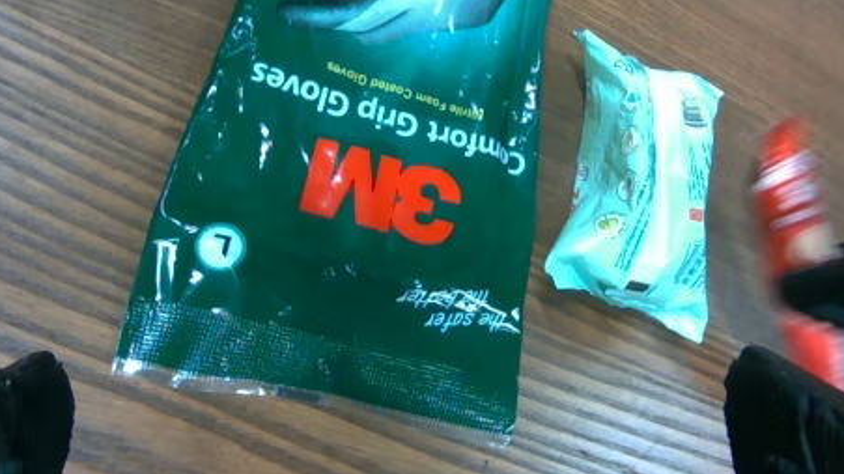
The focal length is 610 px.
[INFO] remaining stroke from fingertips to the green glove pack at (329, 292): 10 cm.
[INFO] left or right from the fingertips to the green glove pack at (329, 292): Left.
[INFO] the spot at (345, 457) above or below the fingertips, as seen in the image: Below.
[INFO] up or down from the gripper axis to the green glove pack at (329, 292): Down.
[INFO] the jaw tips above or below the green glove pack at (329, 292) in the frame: Below.
